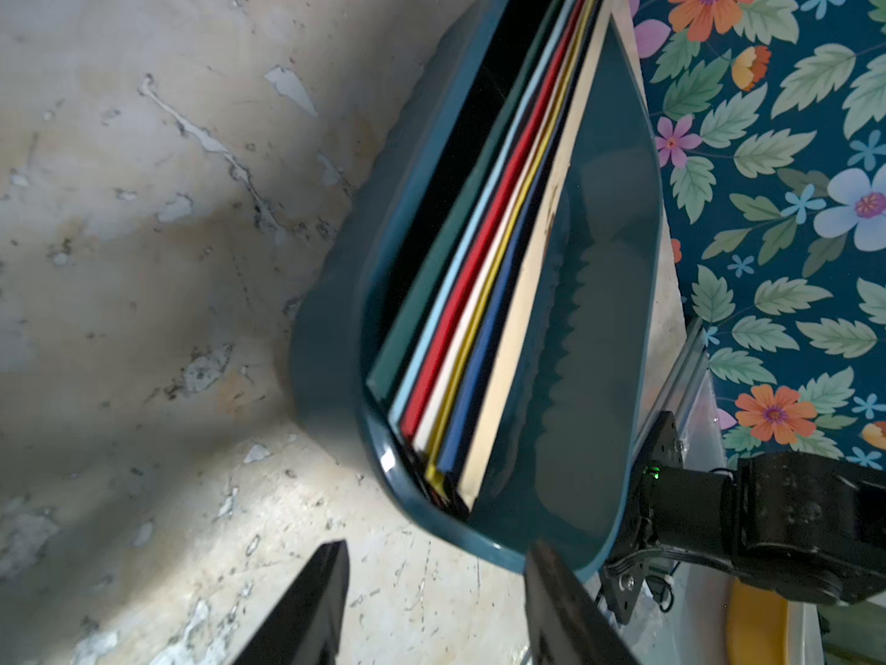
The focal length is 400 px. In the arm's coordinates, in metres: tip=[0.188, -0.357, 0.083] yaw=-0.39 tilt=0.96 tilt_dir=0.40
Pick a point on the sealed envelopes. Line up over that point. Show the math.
Sealed envelopes: at (491, 298)
Spot straight below the gripper: (303, 507)
Gap right in the picture ≈ 0.015 m
Gap up in the picture ≈ 0.063 m
Picture right, in the arm's axes = (cos(yaw), sin(yaw)) = (cos(-0.39), sin(-0.39)) = (0.925, -0.380)
Picture up, in the arm's axes = (-sin(yaw), cos(yaw)) = (0.380, 0.925)
Move = gap right × picture right + gap up × picture up = 0.015 × (0.925, -0.380) + 0.063 × (0.380, 0.925) = (0.038, 0.053) m
Target = tip + move = (0.188, -0.357) + (0.038, 0.053) = (0.226, -0.304) m
Length of the move = √(0.038² + 0.053²) = 0.065 m
Already lined up (within 0.02 m)? 0.065 ≥ 0.02, so no
